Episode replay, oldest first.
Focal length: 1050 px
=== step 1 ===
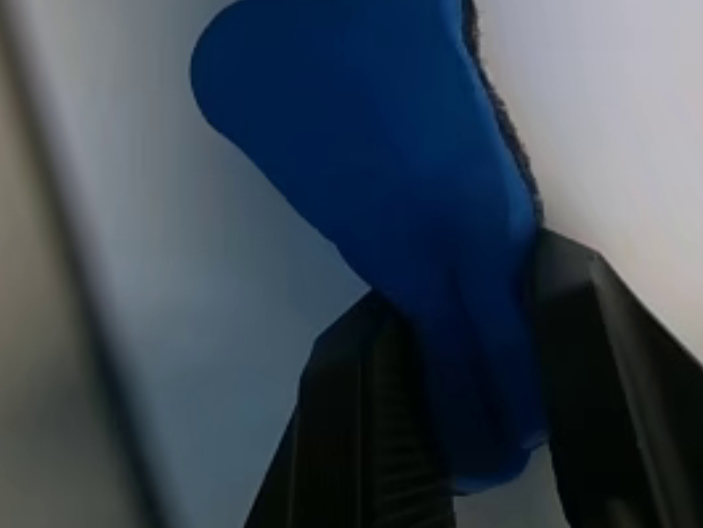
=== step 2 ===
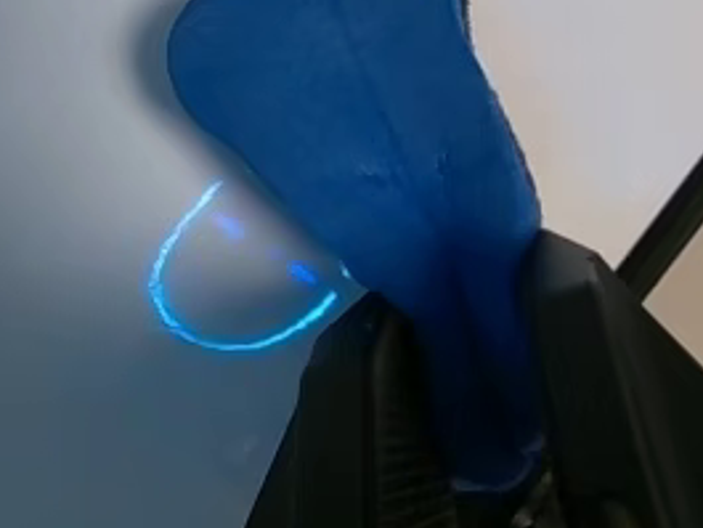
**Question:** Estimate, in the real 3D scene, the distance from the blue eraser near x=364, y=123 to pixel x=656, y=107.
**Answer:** 51 mm.

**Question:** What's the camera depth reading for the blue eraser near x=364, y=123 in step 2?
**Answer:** 130 mm.

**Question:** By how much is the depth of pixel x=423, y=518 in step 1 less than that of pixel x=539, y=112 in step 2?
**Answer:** 53 mm.

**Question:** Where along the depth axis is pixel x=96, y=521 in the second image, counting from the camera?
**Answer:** 173 mm.

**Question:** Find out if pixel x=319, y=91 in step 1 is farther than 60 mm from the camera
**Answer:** Yes.

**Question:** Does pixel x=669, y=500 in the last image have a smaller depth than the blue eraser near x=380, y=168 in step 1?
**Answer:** Yes.

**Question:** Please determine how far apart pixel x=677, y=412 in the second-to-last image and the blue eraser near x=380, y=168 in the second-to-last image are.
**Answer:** 51 mm.

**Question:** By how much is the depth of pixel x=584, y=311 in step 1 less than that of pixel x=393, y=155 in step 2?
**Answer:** 27 mm.

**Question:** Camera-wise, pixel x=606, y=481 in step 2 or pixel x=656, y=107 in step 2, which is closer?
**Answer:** Pixel x=606, y=481 in step 2.

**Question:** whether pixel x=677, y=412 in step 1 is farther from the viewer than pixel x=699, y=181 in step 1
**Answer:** No.

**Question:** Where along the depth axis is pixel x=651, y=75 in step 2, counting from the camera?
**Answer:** 154 mm.

